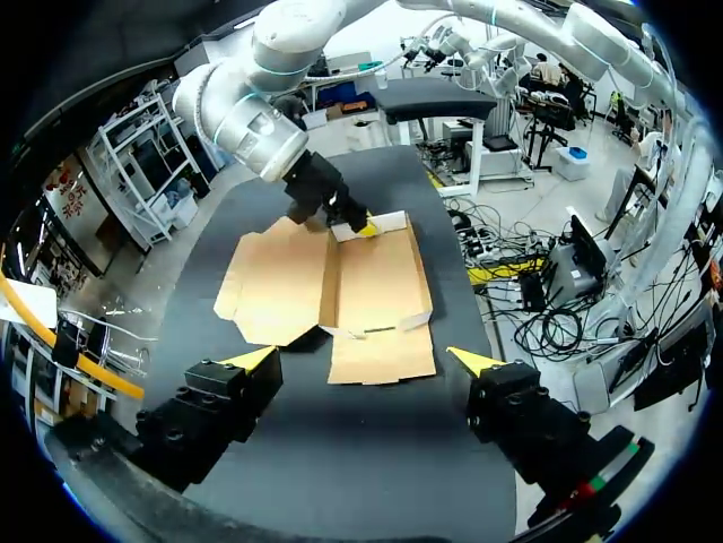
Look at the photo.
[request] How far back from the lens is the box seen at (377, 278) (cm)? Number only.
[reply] 38.4
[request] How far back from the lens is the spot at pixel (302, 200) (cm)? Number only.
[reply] 35.1
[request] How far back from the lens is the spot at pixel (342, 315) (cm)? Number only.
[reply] 35.6
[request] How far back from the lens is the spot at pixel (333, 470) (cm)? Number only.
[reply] 21.4
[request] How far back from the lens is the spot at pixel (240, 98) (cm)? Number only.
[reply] 23.5
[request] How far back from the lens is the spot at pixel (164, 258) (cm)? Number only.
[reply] 205.4
